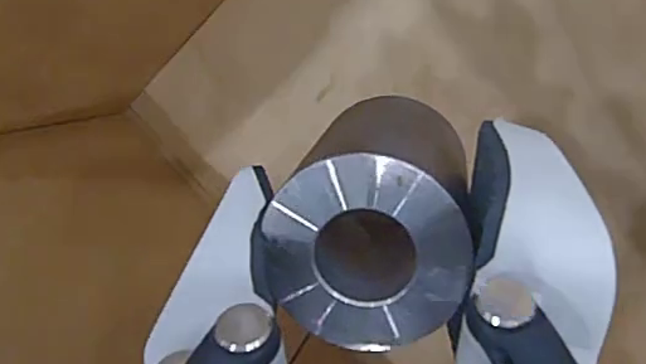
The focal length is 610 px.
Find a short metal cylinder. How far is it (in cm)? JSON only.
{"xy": [368, 239], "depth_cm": 11.1}
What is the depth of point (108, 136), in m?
0.276
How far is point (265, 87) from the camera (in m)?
0.288
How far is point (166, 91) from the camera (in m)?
0.296
